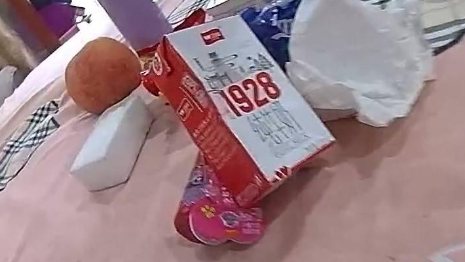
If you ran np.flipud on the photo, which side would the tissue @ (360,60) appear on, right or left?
Right
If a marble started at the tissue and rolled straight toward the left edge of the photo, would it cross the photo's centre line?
Yes
